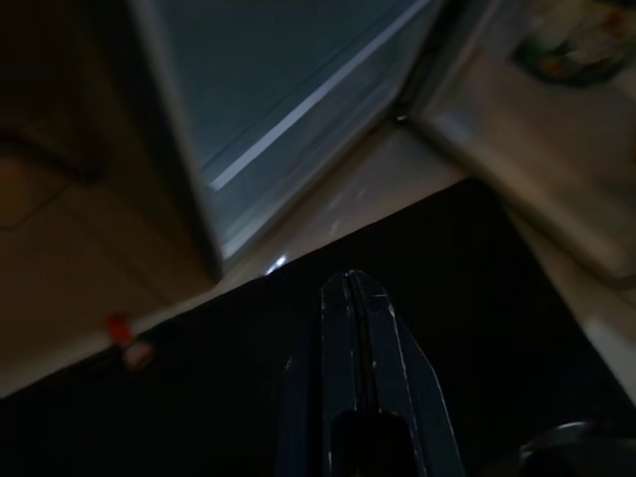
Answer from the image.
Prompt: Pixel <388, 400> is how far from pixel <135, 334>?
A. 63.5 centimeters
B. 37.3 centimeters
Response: A

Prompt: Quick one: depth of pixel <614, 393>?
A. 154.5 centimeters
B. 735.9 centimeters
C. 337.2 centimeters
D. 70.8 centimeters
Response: D

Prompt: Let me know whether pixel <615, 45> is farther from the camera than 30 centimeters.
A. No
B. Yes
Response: B

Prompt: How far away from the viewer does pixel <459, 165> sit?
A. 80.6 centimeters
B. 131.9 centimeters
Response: A

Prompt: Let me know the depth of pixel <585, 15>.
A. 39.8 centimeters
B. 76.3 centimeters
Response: A

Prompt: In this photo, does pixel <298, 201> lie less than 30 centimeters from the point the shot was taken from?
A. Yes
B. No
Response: B

